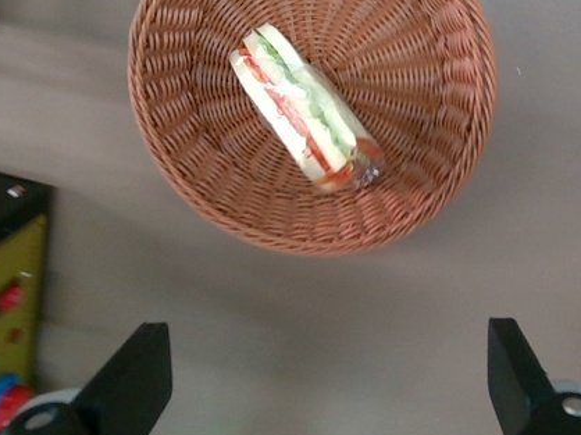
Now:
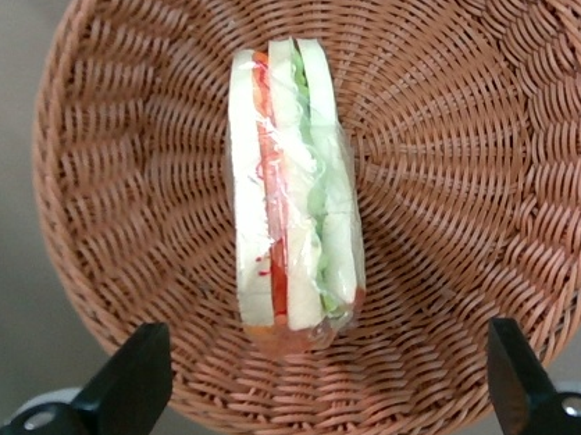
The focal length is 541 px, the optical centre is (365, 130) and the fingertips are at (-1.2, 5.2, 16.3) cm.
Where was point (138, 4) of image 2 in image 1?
[171, 15]
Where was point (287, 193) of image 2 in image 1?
[299, 114]
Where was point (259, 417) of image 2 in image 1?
[361, 234]
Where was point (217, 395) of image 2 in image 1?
[333, 237]
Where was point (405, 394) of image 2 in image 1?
[430, 181]
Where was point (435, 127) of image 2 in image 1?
[379, 47]
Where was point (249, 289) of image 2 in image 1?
[306, 166]
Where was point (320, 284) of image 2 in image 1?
[337, 145]
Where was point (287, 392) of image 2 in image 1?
[369, 216]
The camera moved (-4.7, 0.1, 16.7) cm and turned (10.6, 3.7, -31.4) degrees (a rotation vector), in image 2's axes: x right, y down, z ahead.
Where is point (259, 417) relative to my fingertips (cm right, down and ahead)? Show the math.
In image 1: (361, 234)
Lens distortion: small
Corrected for the turn = (361, 234) rotated by (-10.6, -3.7, 31.4) degrees = (242, 310)
Shift in y = 310 − 417 = -107 px
Pixels from centre = 310 − 130 = 180 px
Depth = (focal length × move down − pixels from centre × move ahead) / shift = (541 × 0.1 − 180 × 16.7) / (-107) = (54.1 − 3006) / (-107) = -2951.9 / (-107) = 27.6 cm
Right of the camera = (x − centre x) × depth / focal length = (259 − 365) × 27.6 / 541 = -5.4 cm
Down from the camera = (y − centre y) × depth / focal length = (417 − 130) × 27.6 / 541 = 14.6 cm
From the fingertips = (right, down, depth) − fingertips = (-5.4, 14.6, 27.6) − (-1.2, 5.2, 16.3) = (-4.2, 9.4, 11.3) cm
Is that point where the fingertips would close? no
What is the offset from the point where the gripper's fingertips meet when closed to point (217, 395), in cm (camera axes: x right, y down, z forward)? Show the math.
In image 1: (333, 237)
Lens distortion: small
Corrected for the turn = (333, 237) rotated by (-10.6, -3.7, 31.4) degrees = (215, 298)
Shift in y = 298 − 395 = -97 px
Pixels from centre = 298 − 130 = 168 px
Depth = (focal length × move down − pixels from centre × move ahead) / shift = (541 × 0.1 − 168 × 16.7) / (-97) = (54.1 − 2805.6) / (-97) = -2751.5 / (-97) = 28.4 cm
Right of the camera ≈ -7.9 cm
Down from the camera ≈ 14.1 cm
From the fingertips = (right, down, depth) − fingertips = (-7.9, 14.1, 28.4) − (-1.2, 5.2, 16.3) = (-6.7, 8.9, 12.1) cm
Is that point where the fingertips would close? no
